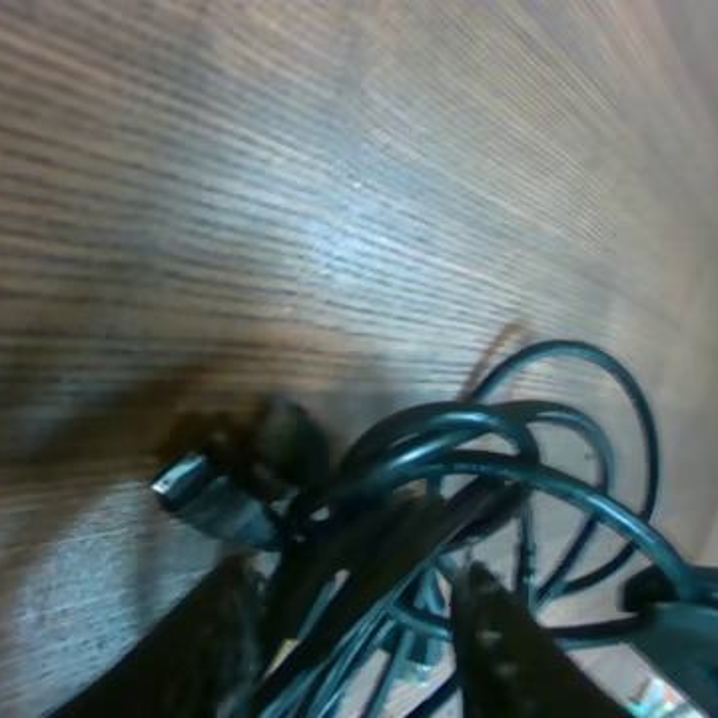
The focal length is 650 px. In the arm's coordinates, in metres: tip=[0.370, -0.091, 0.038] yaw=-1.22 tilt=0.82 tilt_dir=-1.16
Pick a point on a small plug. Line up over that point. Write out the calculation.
Small plug: pixel (186, 489)
Where the gripper would land: (157, 450)
Gap right in the image ≈ 0.003 m
Gap up in the image ≈ -0.009 m
Image right, in the arm's axes = (cos(yaw), sin(yaw)) = (cos(-1.22), sin(-1.22)) = (0.344, -0.939)
Image up, in the arm's axes = (-sin(yaw), cos(yaw)) = (0.939, 0.344)
Move = gap right · image right + gap up · image up = 0.003 · (0.344, -0.939) + (-0.009) · (0.939, 0.344) = (-0.007, -0.006) m
Goal = tip + move = (0.370, -0.091) + (-0.007, -0.006) = (0.363, -0.097) m
Distance to move = √((-0.007)² + (-0.006)²) = 0.009 m
Lined up before the move (within 0.02 m)? 0.009 < 0.02, so yes
